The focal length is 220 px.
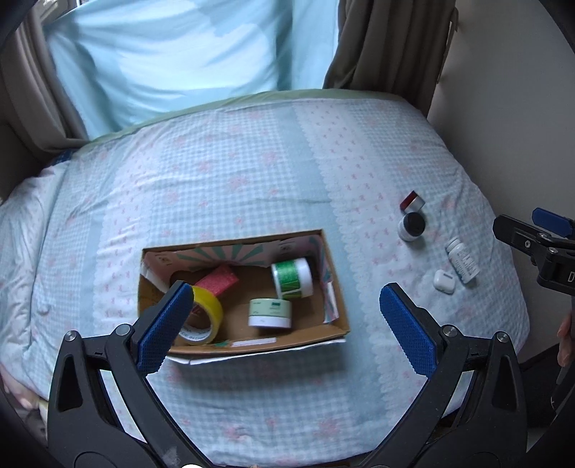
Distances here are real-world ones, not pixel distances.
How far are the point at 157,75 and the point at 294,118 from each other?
69.5 centimetres

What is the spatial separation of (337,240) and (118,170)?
67.9 cm

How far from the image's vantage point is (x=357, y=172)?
0.52 m

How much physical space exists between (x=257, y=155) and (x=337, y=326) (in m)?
0.44

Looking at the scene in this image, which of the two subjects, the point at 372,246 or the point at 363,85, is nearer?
the point at 372,246

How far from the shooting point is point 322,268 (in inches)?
14.30

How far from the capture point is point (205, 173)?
0.52m

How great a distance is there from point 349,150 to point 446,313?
0.47 m

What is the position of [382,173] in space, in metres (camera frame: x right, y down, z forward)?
(0.243, -0.119, 0.522)

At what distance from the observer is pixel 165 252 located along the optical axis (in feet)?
1.09

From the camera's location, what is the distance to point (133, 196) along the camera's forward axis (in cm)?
49.5

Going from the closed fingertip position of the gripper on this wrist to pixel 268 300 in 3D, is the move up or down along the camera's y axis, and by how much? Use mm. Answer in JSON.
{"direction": "down", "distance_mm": 86}

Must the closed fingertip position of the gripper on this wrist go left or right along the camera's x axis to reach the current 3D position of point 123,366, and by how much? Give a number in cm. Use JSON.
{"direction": "left", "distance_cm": 5.3}

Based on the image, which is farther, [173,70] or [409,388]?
[173,70]

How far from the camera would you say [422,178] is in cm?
51.5

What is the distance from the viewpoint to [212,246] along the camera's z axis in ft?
1.11

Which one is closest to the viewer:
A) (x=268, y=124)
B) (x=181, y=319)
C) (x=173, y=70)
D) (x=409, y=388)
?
(x=181, y=319)

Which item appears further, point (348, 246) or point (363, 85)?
point (363, 85)

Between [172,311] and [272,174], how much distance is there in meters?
0.46

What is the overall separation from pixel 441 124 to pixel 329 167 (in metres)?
0.69

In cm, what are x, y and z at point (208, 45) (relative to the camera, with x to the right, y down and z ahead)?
(-32.0, -71.5, 65.3)

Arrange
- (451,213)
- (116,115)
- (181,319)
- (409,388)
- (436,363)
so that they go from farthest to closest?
1. (116,115)
2. (451,213)
3. (409,388)
4. (181,319)
5. (436,363)

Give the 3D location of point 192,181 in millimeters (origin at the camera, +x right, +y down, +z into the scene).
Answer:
(-236, -98, 511)

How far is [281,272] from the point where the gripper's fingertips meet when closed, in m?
0.21

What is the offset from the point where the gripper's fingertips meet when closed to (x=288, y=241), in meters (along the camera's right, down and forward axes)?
(0.003, -0.001, 0.223)

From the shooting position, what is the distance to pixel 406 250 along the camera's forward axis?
1.395 ft

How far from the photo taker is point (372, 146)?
569mm
